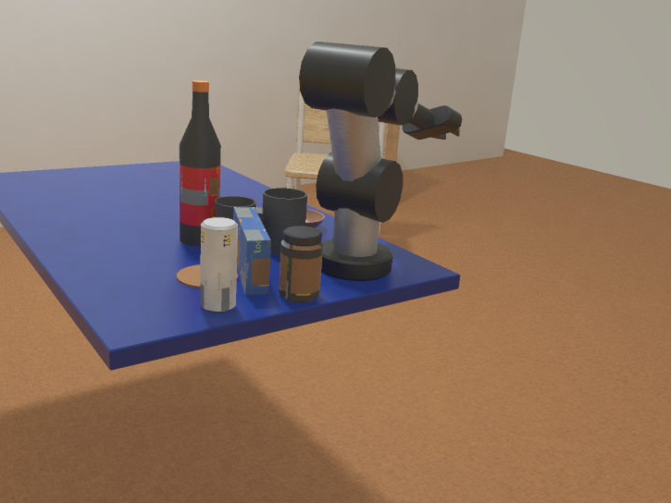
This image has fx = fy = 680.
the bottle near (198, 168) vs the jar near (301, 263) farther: The bottle.
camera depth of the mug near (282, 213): 123 centimeters.
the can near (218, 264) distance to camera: 97 centimeters.
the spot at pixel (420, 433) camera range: 189 centimeters.
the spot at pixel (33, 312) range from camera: 243 centimeters.
